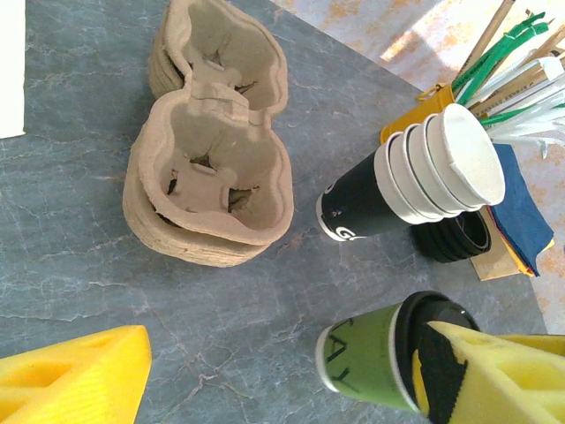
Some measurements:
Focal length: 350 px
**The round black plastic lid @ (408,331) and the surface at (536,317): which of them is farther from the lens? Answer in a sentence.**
The surface at (536,317) is further.

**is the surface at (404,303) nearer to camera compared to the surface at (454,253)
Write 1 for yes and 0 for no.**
1

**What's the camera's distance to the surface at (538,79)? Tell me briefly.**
Estimated at 38.0 centimetres.

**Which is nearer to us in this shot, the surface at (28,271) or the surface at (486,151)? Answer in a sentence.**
The nearer one is the surface at (28,271).

